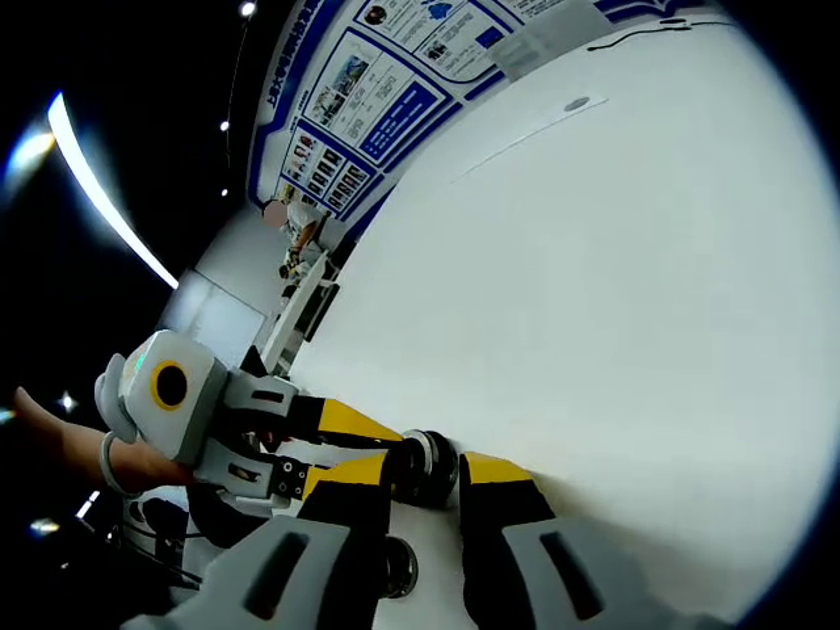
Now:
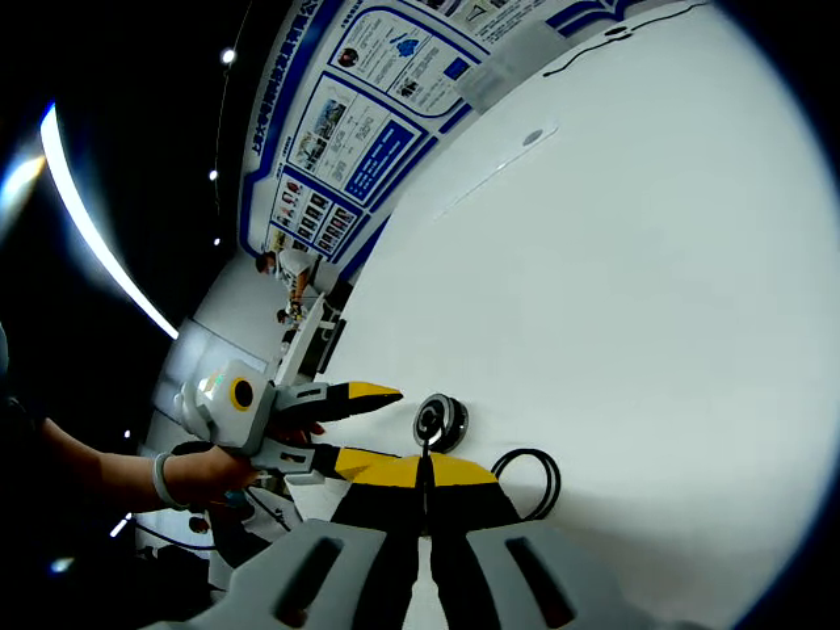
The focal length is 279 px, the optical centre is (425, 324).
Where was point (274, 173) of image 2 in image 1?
[288, 127]
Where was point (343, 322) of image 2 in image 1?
[336, 287]
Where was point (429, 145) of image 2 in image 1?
[453, 110]
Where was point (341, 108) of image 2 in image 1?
[364, 65]
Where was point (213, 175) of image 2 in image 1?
[224, 126]
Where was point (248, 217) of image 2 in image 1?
[259, 168]
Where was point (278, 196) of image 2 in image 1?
[291, 149]
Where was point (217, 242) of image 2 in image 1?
[224, 193]
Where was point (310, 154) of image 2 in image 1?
[327, 109]
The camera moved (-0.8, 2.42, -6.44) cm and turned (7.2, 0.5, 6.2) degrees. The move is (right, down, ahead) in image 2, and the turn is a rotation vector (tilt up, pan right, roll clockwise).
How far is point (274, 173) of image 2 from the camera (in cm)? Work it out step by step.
Match in image 1: (288, 127)
Lens distortion: too large to triangulate
Depth by eye ≈ 249.6 cm
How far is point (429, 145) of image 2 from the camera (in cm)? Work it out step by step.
Match in image 1: (453, 110)
Lens distortion: too large to triangulate
Depth by eye ≈ 198.5 cm
